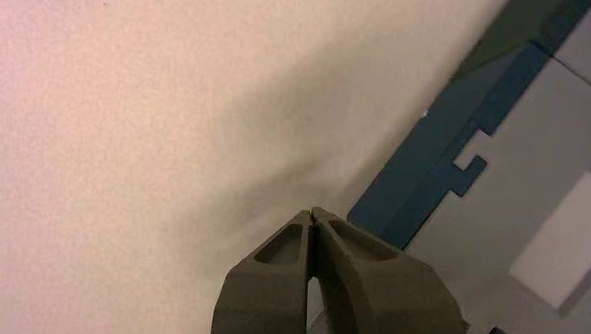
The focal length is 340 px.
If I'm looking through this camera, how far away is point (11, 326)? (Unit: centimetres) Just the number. 20.9
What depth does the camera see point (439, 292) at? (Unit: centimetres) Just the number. 7.5
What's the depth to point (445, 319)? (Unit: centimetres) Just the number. 7.0
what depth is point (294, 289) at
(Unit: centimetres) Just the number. 7.7
